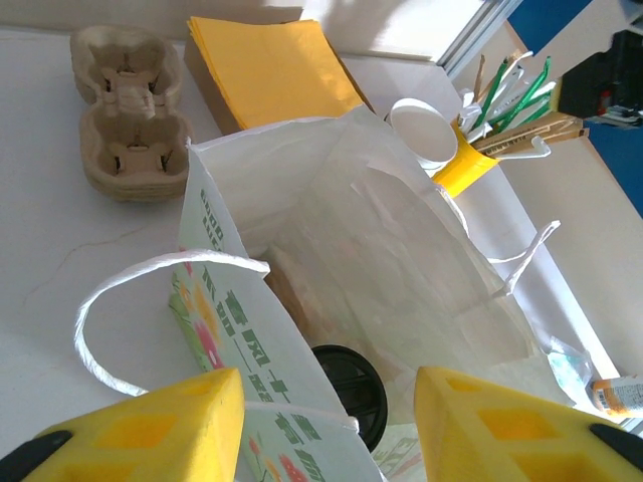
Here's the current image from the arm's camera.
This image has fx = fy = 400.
1. Checking: how far is the open white paper bag at <401, 251> from my camera right now, in mm? Number only.
273
2. Give the depth of the surface at <409, 192> relative to the camera. In mm, please. Number only.
244
3. What's the camera's distance to the round black lid at <352, 387>, in mm? Number only.
303
